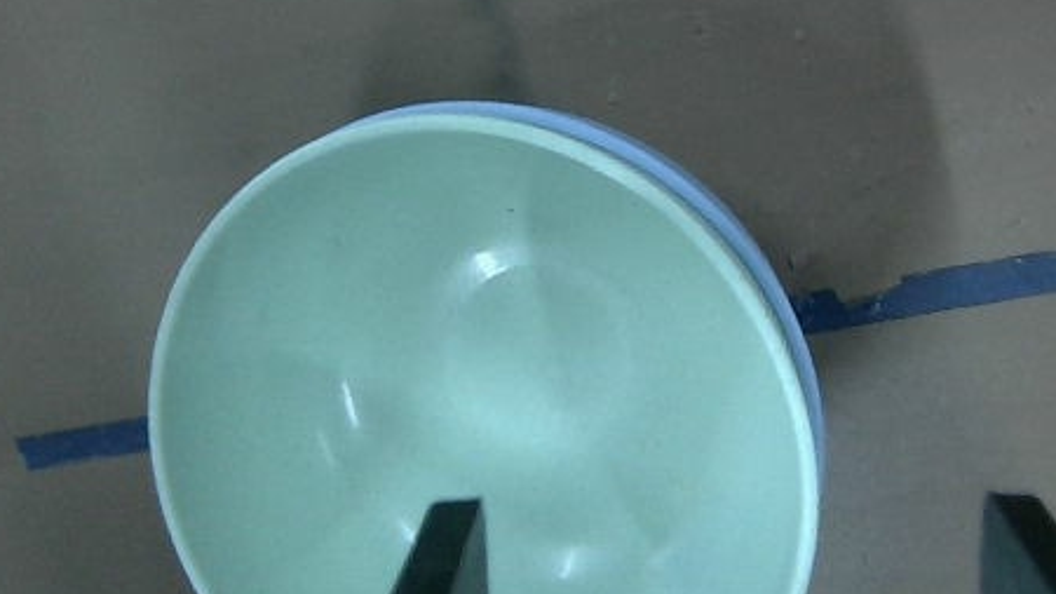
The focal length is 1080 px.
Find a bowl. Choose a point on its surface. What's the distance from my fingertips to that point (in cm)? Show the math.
Where the fingertips would meet: pixel (733, 553), depth ≈ 16.0 cm
Bowl: pixel (465, 299), depth ≈ 25.9 cm
Forward = object depth - fingertip depth = 25.9 - 16.0 = 9.9 cm
Right of the fingertips ≈ -5.7 cm
Down from the fingertips ≈ -2.3 cm
Total distance = √(forward² + right² + down²) = √(9.9² + (-5.7)² + (-2.3)²) = 11.7 cm
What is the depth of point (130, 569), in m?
0.311
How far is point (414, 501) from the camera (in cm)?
26.0
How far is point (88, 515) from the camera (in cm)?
31.0
